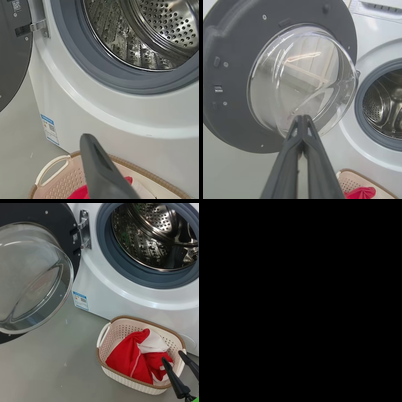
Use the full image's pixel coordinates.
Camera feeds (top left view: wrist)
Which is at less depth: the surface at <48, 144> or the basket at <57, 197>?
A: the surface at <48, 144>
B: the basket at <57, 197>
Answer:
B
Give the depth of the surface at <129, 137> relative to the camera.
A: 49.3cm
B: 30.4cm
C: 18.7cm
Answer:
A
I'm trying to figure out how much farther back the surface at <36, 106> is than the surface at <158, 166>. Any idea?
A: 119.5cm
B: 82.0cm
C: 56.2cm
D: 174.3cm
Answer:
C
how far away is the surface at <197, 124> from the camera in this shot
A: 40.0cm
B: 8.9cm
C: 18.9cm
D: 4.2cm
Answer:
A
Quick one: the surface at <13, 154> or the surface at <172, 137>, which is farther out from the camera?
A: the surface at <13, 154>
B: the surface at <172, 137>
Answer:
A
